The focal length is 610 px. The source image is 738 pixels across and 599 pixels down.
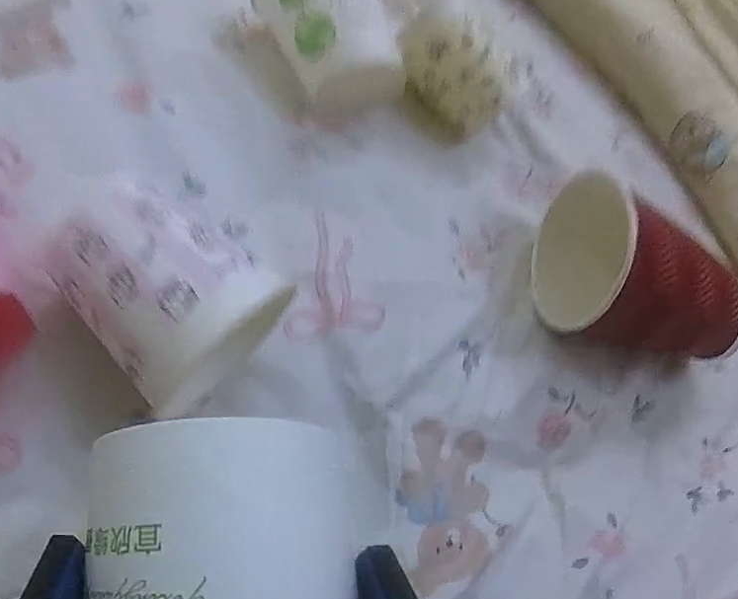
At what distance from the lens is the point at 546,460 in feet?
0.96

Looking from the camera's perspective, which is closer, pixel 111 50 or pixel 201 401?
pixel 201 401

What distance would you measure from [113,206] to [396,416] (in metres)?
0.15

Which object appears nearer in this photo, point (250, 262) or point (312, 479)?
point (312, 479)

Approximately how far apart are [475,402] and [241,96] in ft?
0.63

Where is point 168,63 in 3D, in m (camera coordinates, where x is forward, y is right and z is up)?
(0.294, -0.098, 0.128)

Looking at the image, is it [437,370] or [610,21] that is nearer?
[437,370]

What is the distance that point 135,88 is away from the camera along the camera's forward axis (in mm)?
278

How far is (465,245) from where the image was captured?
32.5 centimetres

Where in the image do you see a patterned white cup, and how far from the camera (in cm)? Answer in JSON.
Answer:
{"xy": [167, 308], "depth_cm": 18.1}

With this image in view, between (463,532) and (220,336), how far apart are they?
147 mm

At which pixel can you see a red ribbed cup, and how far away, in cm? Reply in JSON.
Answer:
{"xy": [636, 283], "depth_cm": 27.4}

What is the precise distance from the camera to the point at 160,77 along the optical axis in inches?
11.31

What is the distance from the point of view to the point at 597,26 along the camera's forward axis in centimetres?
42.0

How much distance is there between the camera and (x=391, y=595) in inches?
3.64

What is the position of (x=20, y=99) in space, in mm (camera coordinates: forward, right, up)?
(248, -159, 104)

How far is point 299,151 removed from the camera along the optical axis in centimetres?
30.2

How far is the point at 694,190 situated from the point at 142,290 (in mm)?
427

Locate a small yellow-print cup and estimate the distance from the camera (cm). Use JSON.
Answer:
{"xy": [453, 71], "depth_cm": 32.5}

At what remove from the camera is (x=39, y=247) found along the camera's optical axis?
0.22m
